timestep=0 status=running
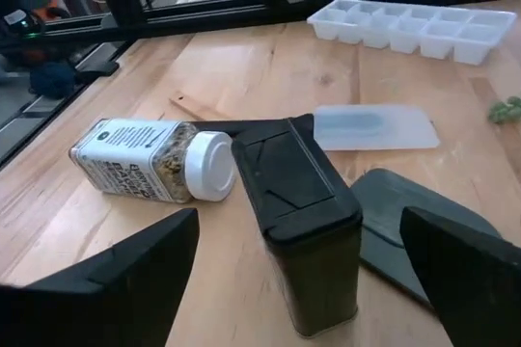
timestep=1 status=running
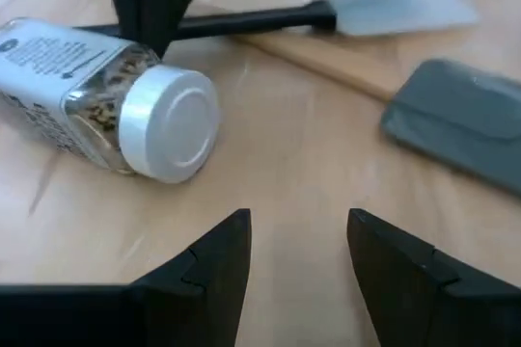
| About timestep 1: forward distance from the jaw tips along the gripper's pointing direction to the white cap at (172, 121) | 0.8 inches |
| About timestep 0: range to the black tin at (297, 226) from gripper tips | 0.6 inches |
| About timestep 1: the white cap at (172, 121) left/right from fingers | left 1.9 inches |
